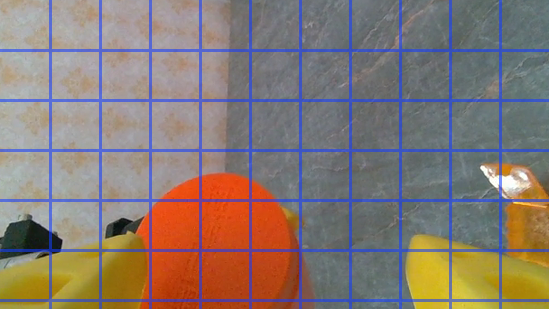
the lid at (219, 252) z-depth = 4 inches
